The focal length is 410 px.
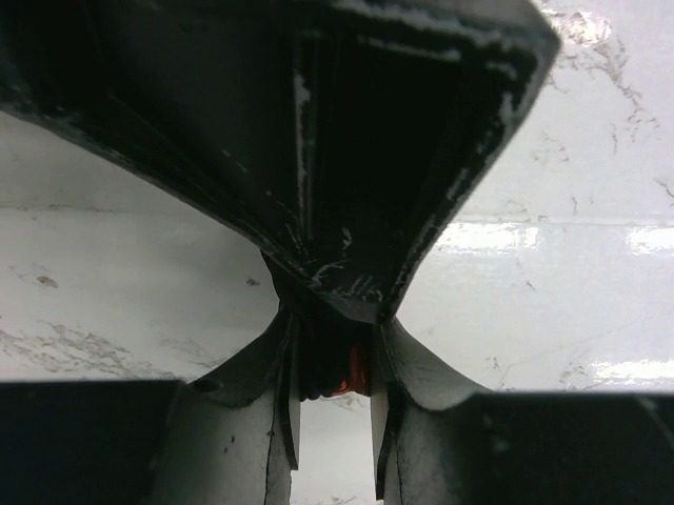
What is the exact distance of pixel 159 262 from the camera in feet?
0.517

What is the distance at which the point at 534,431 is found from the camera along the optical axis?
0.107ft

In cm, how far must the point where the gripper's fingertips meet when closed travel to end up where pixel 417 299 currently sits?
3.6

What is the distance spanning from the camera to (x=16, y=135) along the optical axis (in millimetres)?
140

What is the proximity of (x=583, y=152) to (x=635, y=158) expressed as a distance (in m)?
0.020

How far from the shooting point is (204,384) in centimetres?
7.5

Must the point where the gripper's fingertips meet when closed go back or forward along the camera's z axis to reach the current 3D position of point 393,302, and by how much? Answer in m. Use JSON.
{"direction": "back", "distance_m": 0.050}

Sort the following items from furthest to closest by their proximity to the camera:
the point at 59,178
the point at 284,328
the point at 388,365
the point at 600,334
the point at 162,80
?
the point at 600,334, the point at 59,178, the point at 284,328, the point at 388,365, the point at 162,80

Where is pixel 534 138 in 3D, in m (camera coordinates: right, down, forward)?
(0.068, -0.042, 0.147)

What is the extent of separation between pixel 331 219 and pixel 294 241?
0.012m

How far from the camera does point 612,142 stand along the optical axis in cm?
14.9

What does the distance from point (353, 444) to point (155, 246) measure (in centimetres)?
12.3

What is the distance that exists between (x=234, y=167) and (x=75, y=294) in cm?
13.3

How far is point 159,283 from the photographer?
0.527ft

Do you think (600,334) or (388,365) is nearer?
(388,365)

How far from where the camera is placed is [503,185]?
0.153 meters

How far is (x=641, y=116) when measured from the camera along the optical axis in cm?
14.6

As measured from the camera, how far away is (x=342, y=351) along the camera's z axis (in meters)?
0.128

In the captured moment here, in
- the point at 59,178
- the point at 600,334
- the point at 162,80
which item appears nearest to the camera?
the point at 162,80

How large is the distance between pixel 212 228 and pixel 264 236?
81 millimetres

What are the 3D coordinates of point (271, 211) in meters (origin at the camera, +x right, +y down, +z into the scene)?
(-0.013, -0.008, 0.073)

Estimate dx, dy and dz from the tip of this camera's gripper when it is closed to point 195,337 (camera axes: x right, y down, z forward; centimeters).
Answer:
(-5.9, 1.5, 2.0)

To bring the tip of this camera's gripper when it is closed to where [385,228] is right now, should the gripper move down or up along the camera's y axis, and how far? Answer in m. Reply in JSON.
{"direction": "up", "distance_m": 0.023}

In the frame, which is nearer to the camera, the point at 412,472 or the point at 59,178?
the point at 412,472

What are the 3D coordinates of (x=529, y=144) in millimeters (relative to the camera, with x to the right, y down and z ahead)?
(67, -39, 148)

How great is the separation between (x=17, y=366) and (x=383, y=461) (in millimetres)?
164

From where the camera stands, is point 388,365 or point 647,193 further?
point 647,193
